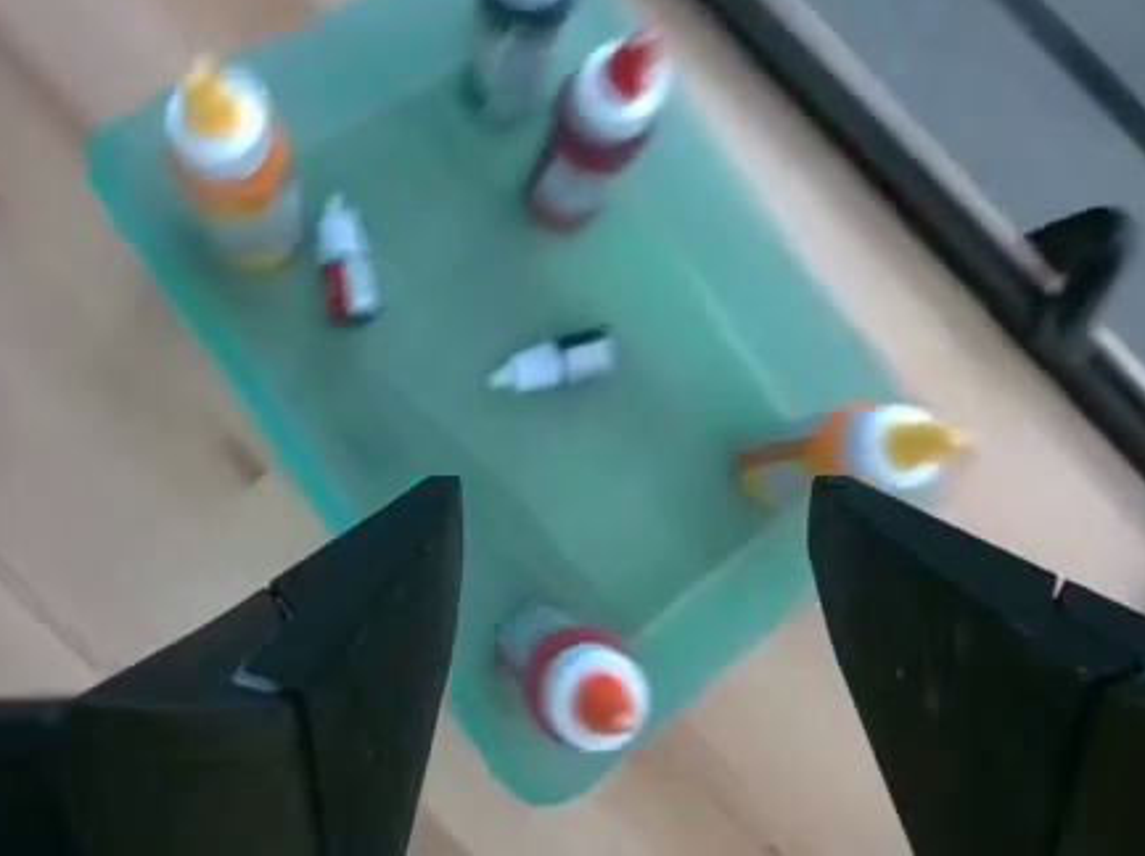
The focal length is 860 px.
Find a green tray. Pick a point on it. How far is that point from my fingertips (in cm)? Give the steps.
Where the fingertips would meet: pixel (656, 523), depth ≈ 10.9 cm
Green tray: pixel (617, 529), depth ≈ 34.3 cm
Ahead = object depth - fingertip depth = 34.3 - 10.9 = 23.4 cm
Right of the fingertips ≈ 0.7 cm
Down from the fingertips ≈ 4.2 cm
Distance = sqrt(ahead^2 + right^2 + down^2) = sqrt(23.4^2 + 0.7^2 + 4.2^2) = 23.8 cm
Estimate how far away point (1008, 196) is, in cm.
147.4
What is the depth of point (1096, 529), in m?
0.392
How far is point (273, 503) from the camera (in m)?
0.317
